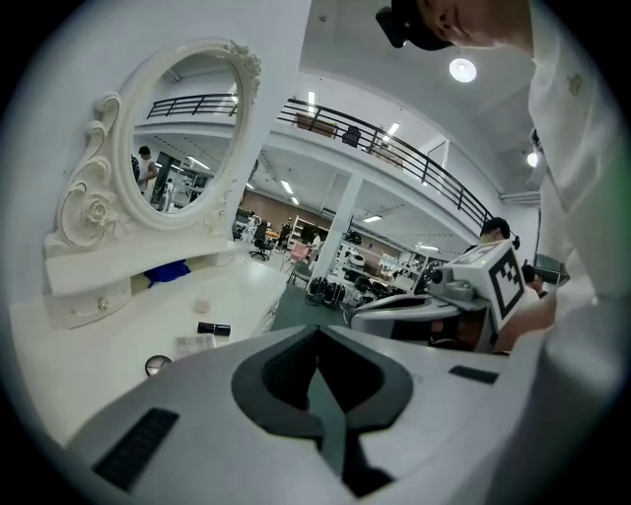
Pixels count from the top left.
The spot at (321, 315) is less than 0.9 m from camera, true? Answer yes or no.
No.
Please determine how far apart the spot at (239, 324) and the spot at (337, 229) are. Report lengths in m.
My estimate is 2.551 m.
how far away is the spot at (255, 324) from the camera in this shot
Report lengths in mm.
About 374 mm.
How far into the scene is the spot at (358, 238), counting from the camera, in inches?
Depth: 112.8 in.
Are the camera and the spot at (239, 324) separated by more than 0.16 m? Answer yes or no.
Yes.
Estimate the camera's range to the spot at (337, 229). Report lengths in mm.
Looks like 2739 mm.
